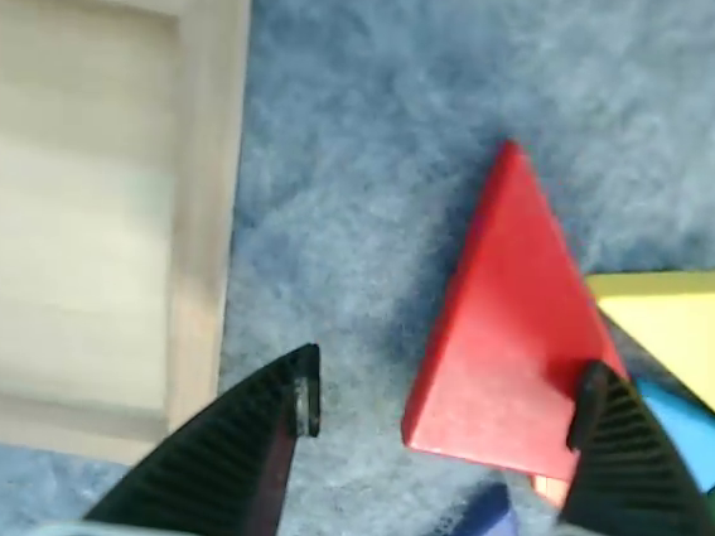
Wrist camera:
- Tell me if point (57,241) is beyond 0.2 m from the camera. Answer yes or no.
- no
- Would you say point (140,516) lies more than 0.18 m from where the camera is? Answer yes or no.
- no
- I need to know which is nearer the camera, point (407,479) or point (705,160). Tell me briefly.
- Of point (705,160) and point (407,479), the one nearer the lens is point (705,160).
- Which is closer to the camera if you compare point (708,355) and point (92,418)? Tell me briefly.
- In the depth comparison of point (708,355) and point (92,418), the closer one is point (708,355).
